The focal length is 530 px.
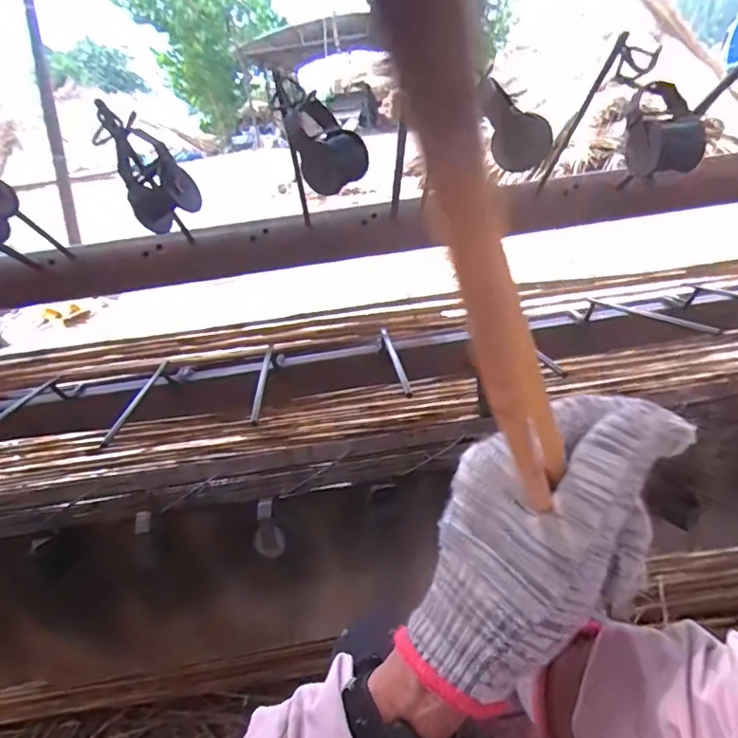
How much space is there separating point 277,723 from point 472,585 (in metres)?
0.105

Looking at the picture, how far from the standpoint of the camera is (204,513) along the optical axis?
787 mm

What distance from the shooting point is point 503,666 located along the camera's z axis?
19.9 centimetres

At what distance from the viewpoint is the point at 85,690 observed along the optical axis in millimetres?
1231

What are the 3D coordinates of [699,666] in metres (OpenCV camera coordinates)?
(0.131, 0.118, 0.211)

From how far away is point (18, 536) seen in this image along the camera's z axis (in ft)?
2.483

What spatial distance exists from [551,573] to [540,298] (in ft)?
2.317

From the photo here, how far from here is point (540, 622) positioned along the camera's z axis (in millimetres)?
192

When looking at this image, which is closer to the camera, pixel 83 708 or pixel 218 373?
pixel 218 373

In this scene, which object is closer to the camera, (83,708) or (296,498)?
(296,498)

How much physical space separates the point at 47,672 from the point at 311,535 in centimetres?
64.2

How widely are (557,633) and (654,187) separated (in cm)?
72.8

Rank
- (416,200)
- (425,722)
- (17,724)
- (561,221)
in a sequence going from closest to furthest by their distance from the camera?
(425,722) < (416,200) < (561,221) < (17,724)

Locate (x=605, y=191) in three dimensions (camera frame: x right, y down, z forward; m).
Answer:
(0.325, -0.244, 0.728)

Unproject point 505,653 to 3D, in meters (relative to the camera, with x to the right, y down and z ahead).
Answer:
(0.050, 0.105, 0.196)

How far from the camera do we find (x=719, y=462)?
2.691 feet

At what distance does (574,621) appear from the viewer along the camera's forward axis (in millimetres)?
195

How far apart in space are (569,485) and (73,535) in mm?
788

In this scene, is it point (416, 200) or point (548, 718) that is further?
point (416, 200)

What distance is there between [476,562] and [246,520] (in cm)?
65.7

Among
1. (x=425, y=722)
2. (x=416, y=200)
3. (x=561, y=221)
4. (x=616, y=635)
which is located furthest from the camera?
(x=561, y=221)

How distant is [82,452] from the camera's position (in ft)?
3.288

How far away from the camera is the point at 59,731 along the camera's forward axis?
120.1 cm
